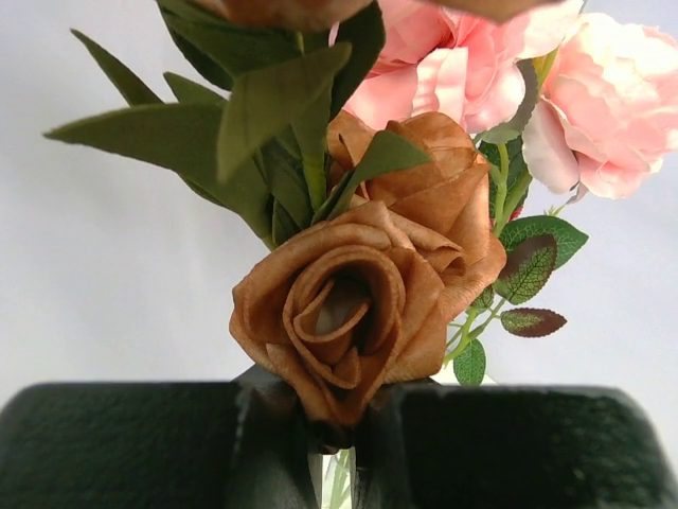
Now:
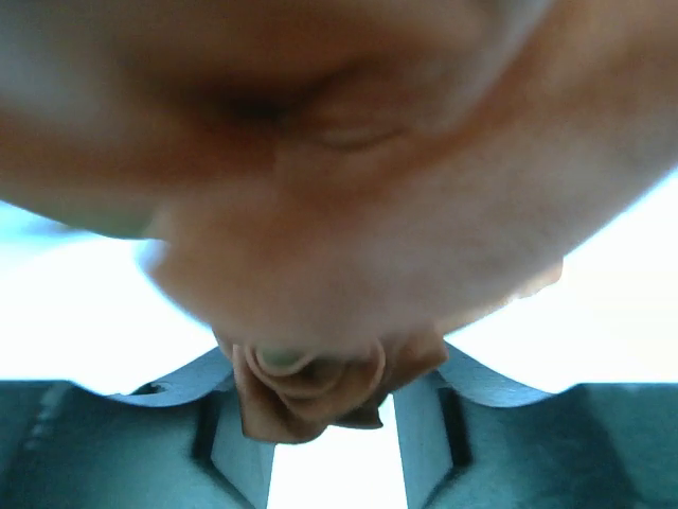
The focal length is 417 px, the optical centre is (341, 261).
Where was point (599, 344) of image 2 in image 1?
out of view
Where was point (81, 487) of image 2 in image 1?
on the gripper
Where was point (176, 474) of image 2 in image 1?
on the gripper
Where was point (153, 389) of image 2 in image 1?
on the gripper
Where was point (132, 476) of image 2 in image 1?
on the gripper
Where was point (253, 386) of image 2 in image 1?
on the gripper
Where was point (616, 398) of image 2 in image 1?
on the gripper
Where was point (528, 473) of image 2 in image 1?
on the gripper
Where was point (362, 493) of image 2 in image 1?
out of view
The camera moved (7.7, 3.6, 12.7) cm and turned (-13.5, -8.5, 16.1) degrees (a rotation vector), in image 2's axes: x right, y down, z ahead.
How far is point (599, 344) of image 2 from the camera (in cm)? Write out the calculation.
In image 1: out of view, so can't triangulate
Depth ≈ 41.4 cm
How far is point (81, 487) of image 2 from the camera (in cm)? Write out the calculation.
In image 1: it moves with the camera, so can't triangulate
Depth ≈ 4.1 cm
